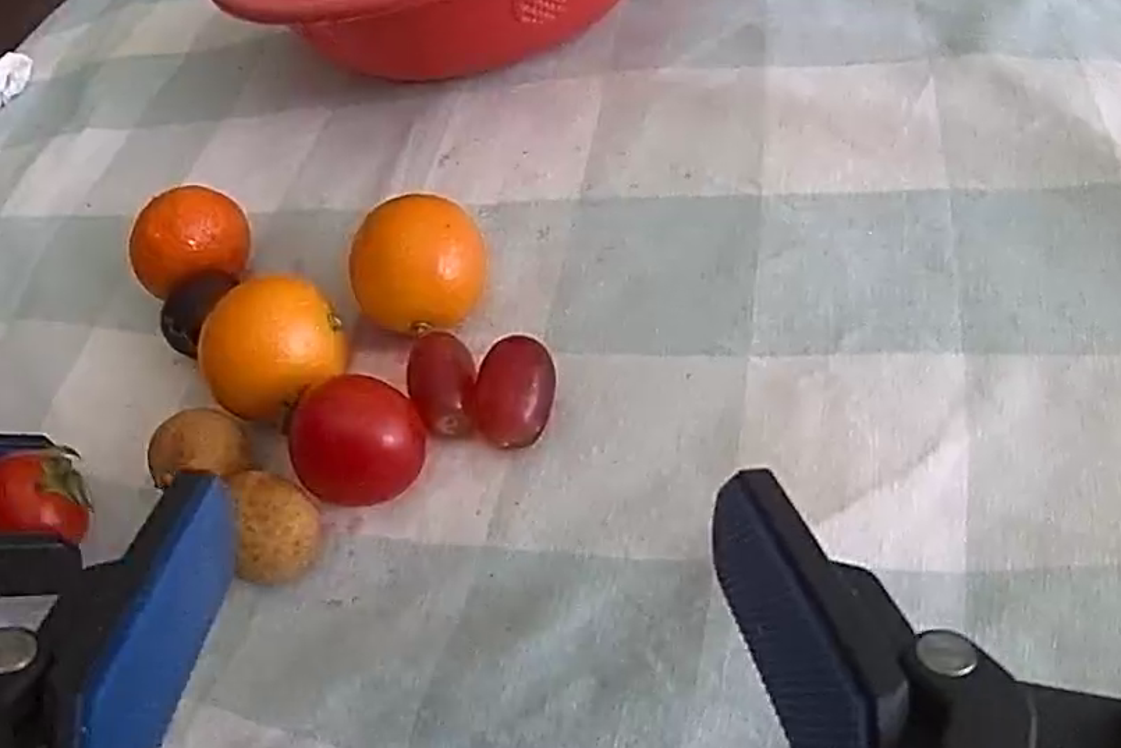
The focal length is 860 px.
Flicking between left and right images of a stereo camera here, which would appear to jump more: the white tissue at [4, 77] or the orange fruit at [414, 254]?
The orange fruit.
To stop the red tomato at [353, 436] from being pushed sideways into the white tissue at [4, 77], which side of the red tomato at [353, 436] should a stopper go on, right or left, as the camera sees it?
Left.
Were both items moved onto the same ray from the camera without changing their distances, which would be the occluded one, the orange fruit at [414, 254] or the white tissue at [4, 77]?
The white tissue.
If the white tissue at [4, 77] were pushed toward the right edge of the photo, would it get horizontally farther from the orange fruit at [414, 254]?
No.
Pulling the red tomato at [353, 436] to centre it in the picture: is the trailing edge its right or left side?
Left.
